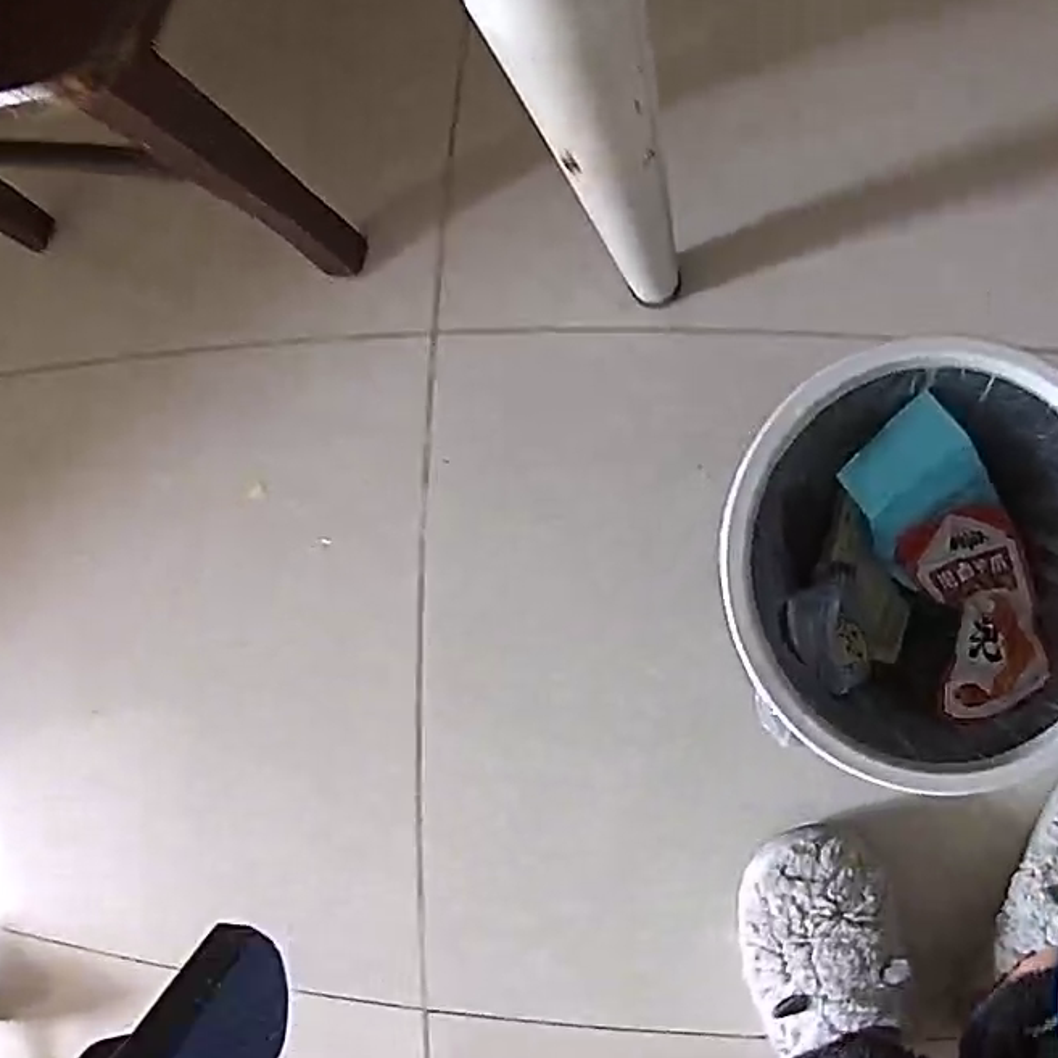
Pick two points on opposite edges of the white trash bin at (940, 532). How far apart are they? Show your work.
True size ≈ 25.7 cm
Edge pixels: (940, 338), (940, 797)
Size in pixels = 797 - 338 = 459 px
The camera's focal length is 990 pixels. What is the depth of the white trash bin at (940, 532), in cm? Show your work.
Distance from the camera = focal length × true size / size in pixels = 990 × 25.7 / 459 = 55.4 cm
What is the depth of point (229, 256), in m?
0.83
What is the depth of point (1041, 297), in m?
0.77
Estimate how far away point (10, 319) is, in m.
0.85
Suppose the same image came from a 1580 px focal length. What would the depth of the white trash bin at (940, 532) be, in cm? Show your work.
Distance from the camera = focal length × true size / size in pixels = 1580 × 25.7 / 459 = 88.5 cm
